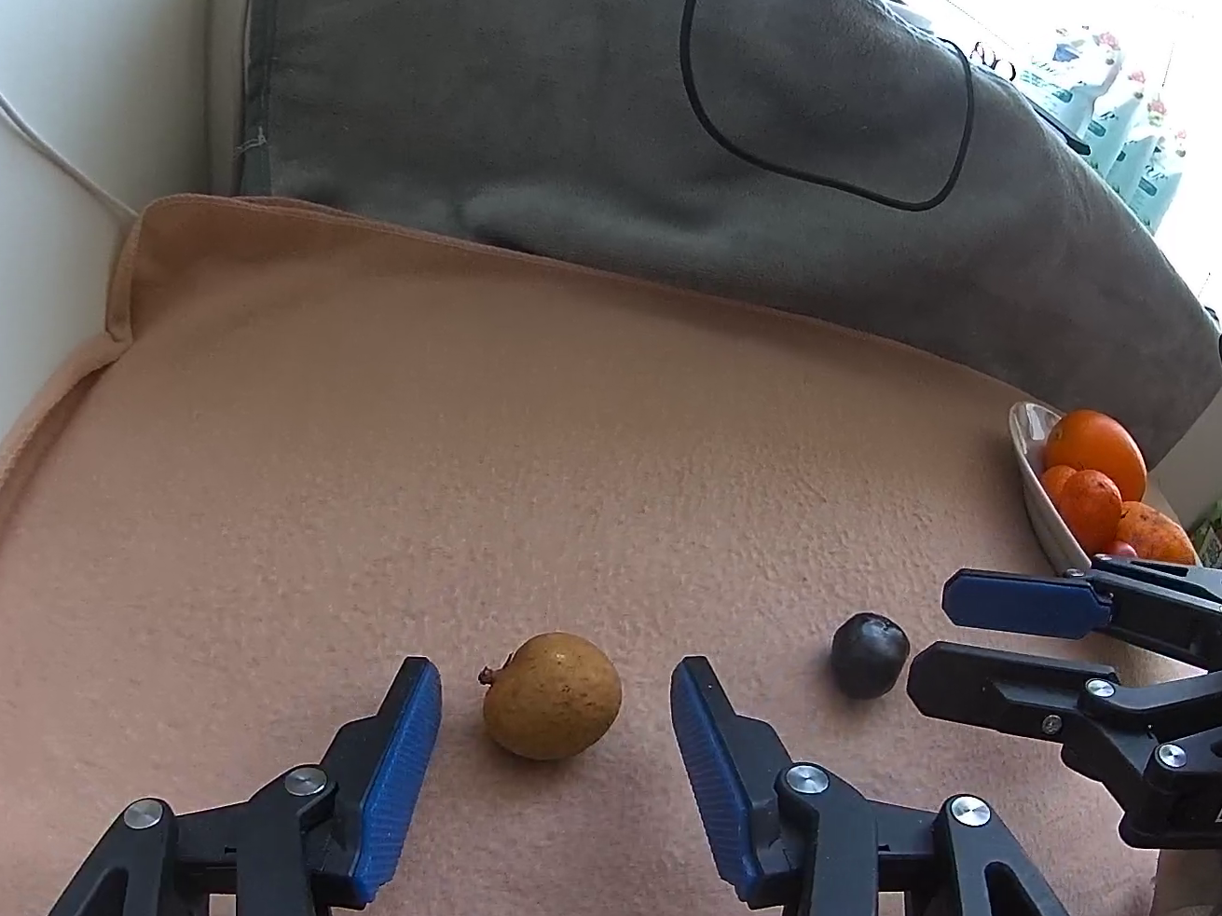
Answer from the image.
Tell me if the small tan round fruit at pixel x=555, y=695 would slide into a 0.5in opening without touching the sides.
no
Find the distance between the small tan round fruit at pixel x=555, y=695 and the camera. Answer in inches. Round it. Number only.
4
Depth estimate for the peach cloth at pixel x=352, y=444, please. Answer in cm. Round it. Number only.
17
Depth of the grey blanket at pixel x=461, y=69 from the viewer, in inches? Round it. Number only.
7
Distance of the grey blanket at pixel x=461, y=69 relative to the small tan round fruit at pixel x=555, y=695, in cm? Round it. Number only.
24
